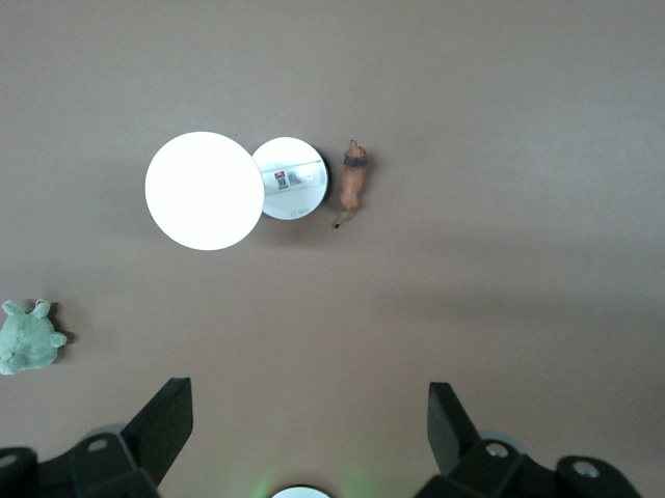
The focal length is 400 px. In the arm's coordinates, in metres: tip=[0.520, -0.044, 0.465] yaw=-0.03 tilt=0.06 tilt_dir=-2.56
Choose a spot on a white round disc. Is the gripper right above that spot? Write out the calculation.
White round disc: pixel (204, 184)
Spot straight below the gripper: (343, 256)
Gap right in the picture ≈ -0.129 m
Gap up in the picture ≈ 0.105 m
Picture right, in the arm's axes = (cos(yaw), sin(yaw)) = (cos(-0.03), sin(-0.03)) = (1.000, -0.030)
Picture up, in the arm's axes = (-sin(yaw), cos(yaw)) = (0.030, 1.000)
Move = gap right × picture right + gap up × picture up = -0.129 × (1.000, -0.030) + 0.105 × (0.030, 1.000) = (-0.126, 0.109) m
Goal = tip + move = (0.520, -0.044) + (-0.126, 0.109) = (0.394, 0.065) m
Distance to move = √((-0.126)² + 0.109²) = 0.167 m
Lined up (within 0.02 m)? 0.167 ≥ 0.02, so no
